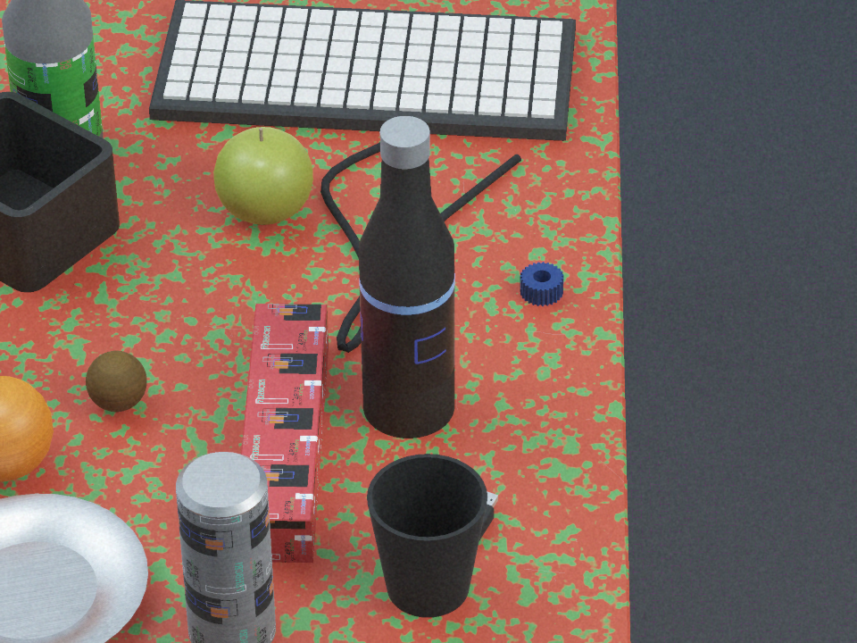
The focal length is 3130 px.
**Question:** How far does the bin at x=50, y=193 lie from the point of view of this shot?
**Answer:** Estimated at 210 cm.

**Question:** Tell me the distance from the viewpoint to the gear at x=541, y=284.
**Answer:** I'd say 211 cm.

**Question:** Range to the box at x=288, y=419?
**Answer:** Its depth is about 198 cm.

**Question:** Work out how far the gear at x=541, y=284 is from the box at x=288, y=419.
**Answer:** roughly 23 cm

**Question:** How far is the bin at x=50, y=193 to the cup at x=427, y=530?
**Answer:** approx 37 cm

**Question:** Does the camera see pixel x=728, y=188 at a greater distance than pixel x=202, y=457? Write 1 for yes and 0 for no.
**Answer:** 1

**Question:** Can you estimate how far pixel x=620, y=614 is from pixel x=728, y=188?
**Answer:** It's about 149 cm.

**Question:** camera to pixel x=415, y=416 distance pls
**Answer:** Around 201 cm.

